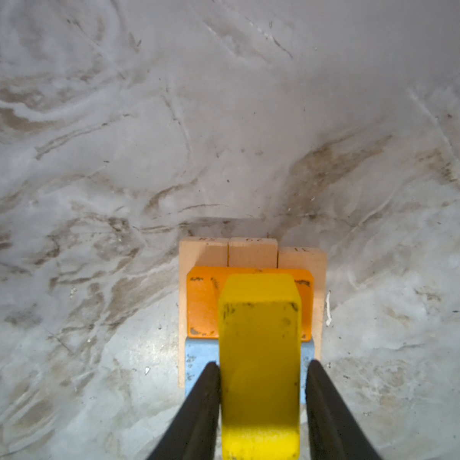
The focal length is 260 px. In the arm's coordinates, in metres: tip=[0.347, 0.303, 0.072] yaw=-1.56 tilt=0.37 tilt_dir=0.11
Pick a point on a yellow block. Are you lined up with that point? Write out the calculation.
Yellow block: pixel (260, 338)
Where the gripper would land: (260, 378)
Offset right in the image ≈ 0.000 m
Offset up in the image ≈ 0.017 m
Image right, in the arm's axes = (cos(yaw), sin(yaw)) = (cos(-1.56), sin(-1.56)) = (0.011, -1.000)
Image up, in the arm's axes = (-sin(yaw), cos(yaw)) = (1.000, 0.011)
Move = offset right × image right + offset up × image up = 0.000 × (0.011, -1.000) + 0.017 × (1.000, 0.011) = (0.017, 0.000) m
New position = tip + move = (0.347, 0.303) + (0.017, 0.000) = (0.364, 0.303) m
Length of the move = √(0.017² + 0.000²) = 0.017 m
Lined up (within 0.02 m)? 0.017 < 0.02, so yes
